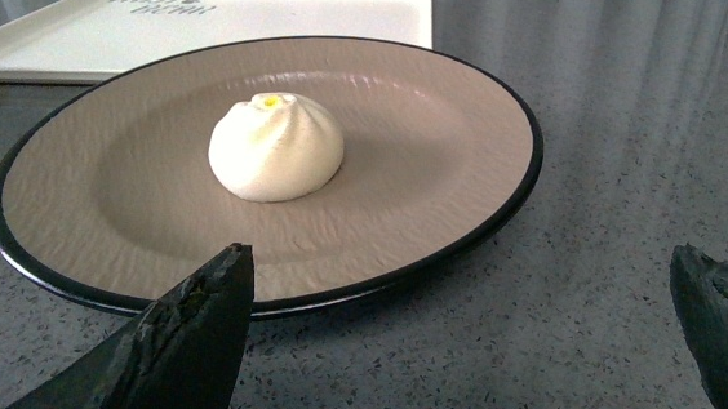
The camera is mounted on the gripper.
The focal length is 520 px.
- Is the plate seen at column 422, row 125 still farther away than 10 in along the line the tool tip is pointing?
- no
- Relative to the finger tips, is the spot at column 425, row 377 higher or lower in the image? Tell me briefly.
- In the image, the spot at column 425, row 377 appears lower than the finger tips.
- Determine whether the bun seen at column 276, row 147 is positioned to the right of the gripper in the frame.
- no
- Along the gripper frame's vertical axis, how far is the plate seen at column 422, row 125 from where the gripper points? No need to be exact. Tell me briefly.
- The gripper should go 2 in down.
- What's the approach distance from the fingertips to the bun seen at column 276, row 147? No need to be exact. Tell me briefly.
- The bun seen at column 276, row 147: 4 in.
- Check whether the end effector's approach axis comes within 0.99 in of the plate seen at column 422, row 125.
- no
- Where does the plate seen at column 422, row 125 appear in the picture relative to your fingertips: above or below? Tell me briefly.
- The plate seen at column 422, row 125 appears above the fingertips in the picture.
